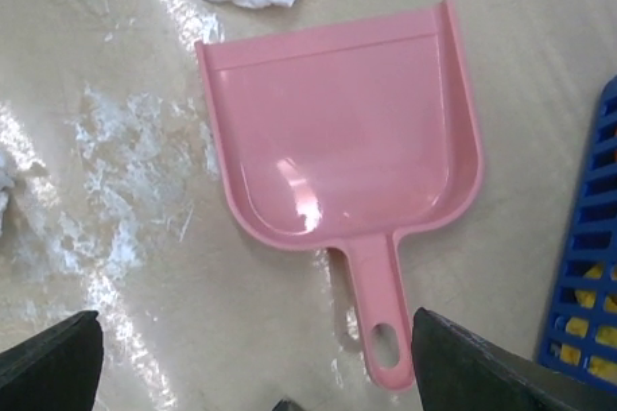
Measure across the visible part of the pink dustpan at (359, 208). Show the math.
True size ≈ 20.2 cm
Edge pixels: (325, 28), (393, 388)
Size in pixels = sqrt((393 - 325)^2 + (388 - 28)^2) = 366 px
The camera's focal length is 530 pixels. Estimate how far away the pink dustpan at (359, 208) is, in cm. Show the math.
Depth = focal length * true size / size in pixels = 530 * 20.2 / 366 = 29.3 cm
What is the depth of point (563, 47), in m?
0.304
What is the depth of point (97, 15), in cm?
29.7
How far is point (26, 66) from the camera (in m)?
0.297
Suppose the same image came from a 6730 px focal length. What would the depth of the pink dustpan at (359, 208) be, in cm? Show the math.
Depth = focal length * true size / size in pixels = 6730 * 20.2 / 366 = 371.4 cm
